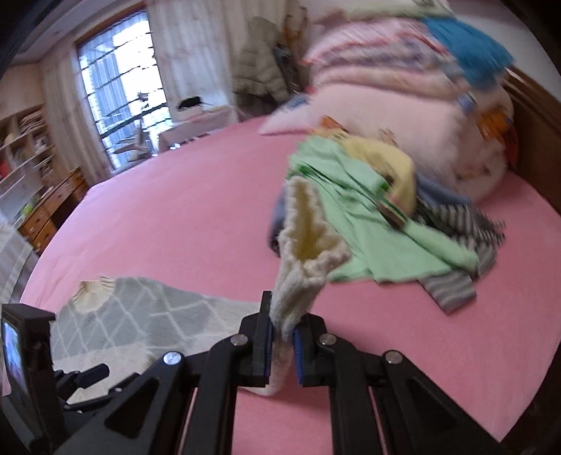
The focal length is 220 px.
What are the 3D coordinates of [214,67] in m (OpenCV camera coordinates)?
(-0.673, -1.654, 1.709)

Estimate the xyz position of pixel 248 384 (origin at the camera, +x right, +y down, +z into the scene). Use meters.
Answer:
(-0.012, 0.056, 0.063)

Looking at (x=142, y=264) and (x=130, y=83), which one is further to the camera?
(x=130, y=83)

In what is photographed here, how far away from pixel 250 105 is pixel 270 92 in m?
0.38

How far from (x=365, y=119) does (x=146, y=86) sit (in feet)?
7.91

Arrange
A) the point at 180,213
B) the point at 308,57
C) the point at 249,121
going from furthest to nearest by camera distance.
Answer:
the point at 249,121, the point at 308,57, the point at 180,213

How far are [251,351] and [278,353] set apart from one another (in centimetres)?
3.3

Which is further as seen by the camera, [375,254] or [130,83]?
[130,83]

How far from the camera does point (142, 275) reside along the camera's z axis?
41.2cm

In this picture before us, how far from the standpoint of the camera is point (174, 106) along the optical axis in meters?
1.84

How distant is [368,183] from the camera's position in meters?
0.38

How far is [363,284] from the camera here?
324mm

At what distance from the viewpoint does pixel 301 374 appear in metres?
0.07

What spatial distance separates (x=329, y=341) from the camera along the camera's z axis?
2.99 inches

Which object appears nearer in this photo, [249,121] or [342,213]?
[342,213]

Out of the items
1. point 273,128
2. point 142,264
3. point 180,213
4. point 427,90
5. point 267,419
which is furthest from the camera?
point 273,128

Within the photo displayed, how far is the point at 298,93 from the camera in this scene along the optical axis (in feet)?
5.96

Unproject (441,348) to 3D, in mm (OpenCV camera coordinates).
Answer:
(226, 163, 205)

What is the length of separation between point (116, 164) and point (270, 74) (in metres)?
2.06

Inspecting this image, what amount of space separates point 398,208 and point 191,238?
452 millimetres

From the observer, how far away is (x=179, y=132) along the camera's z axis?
1.49m

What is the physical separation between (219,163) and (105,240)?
21.14 inches

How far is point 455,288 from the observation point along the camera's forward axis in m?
0.25
